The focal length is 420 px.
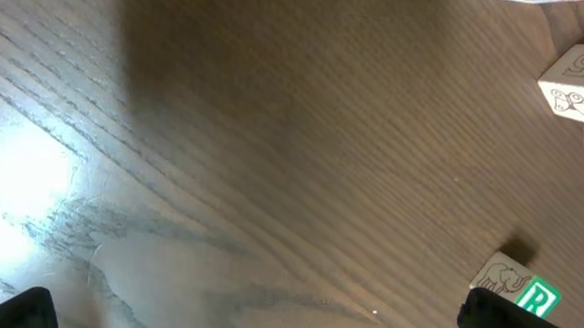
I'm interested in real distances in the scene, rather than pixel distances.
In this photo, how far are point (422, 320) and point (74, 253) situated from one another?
21.7 cm

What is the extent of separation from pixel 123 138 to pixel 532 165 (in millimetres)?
239

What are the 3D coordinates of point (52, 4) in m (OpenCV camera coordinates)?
(-0.097, -0.065, 0.162)

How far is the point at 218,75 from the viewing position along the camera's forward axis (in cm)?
19.2

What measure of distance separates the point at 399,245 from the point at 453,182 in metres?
0.049

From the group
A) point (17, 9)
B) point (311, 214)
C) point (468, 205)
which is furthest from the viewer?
point (468, 205)

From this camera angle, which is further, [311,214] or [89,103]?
[311,214]

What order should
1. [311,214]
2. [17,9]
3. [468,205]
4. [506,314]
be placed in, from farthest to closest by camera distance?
[468,205] > [311,214] > [17,9] > [506,314]

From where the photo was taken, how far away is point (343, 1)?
0.202 metres

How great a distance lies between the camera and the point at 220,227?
21.6 cm

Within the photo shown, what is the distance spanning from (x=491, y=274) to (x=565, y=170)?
0.080m

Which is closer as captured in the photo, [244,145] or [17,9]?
[17,9]

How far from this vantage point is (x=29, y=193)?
0.591 ft

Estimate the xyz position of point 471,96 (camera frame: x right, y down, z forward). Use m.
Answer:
(0.098, -0.037, 0.241)

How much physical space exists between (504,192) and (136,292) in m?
0.224

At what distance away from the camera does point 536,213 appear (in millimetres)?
284

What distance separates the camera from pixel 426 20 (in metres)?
0.218

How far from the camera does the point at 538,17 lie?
23.9 centimetres

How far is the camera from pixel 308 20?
19.9 cm

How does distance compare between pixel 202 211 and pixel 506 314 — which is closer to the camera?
pixel 506 314

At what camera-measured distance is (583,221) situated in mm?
300

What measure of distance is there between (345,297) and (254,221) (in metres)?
0.080

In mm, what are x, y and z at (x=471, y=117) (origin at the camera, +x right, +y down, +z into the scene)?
(100, -26, 245)
